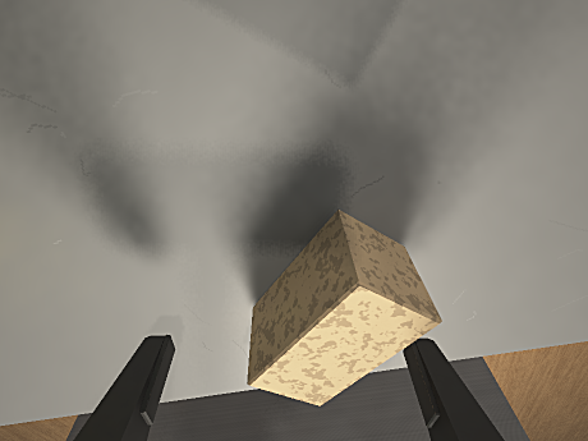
Question: What depth would a depth sensor at the camera report for pixel <182, 362>, in inches? Just the number.
Answer: 6.5

Question: What depth would a depth sensor at the camera report for pixel <125, 76>, in inches? Just the number.
Answer: 3.4

Question: What depth would a depth sensor at the camera report for pixel <207, 15>, in inches? Just the number.
Answer: 3.1

Question: What depth would a depth sensor at the camera report for the box at pixel <336, 313>, in inches? Just the number.
Answer: 3.6

Question: What depth would a depth sensor at the camera report for pixel <316, 249>, in inches? Just the number.
Answer: 4.4

Question: What depth would a depth sensor at the camera report for pixel <514, 170>, in inches? Just the number.
Answer: 4.2

Question: What is the depth value of pixel <573, 335>, in inches? Just the number.
Answer: 6.5

Question: Range to pixel <315, 417>, in inches? Just the number.
Answer: 17.3

